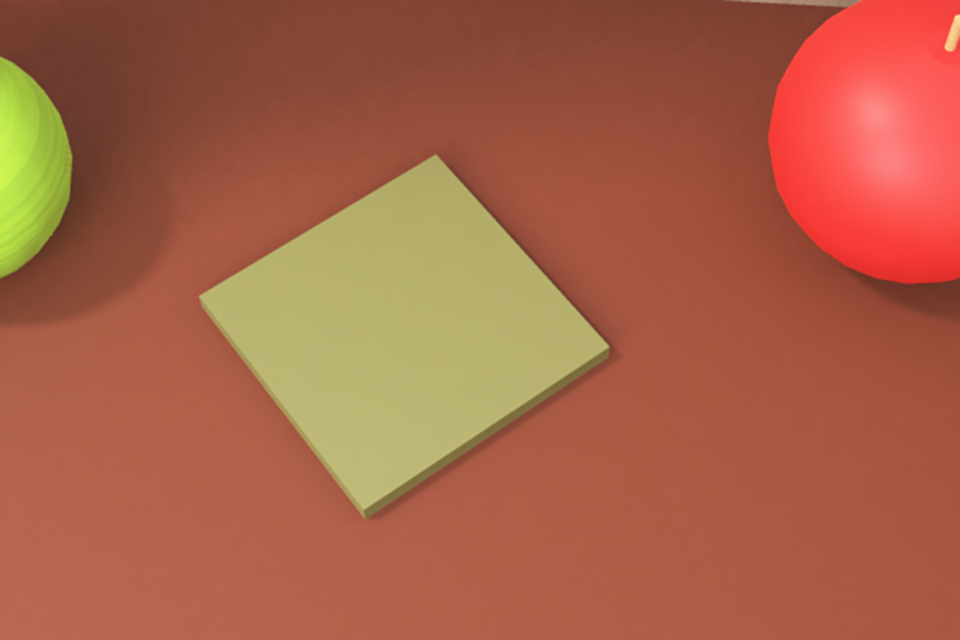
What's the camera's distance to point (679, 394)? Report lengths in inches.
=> 17.3
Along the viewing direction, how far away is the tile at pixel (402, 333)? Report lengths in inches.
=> 17.4
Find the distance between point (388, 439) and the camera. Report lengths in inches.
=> 16.8
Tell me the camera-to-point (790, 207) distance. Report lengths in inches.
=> 17.2
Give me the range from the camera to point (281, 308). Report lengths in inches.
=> 17.6
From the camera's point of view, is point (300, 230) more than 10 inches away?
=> yes
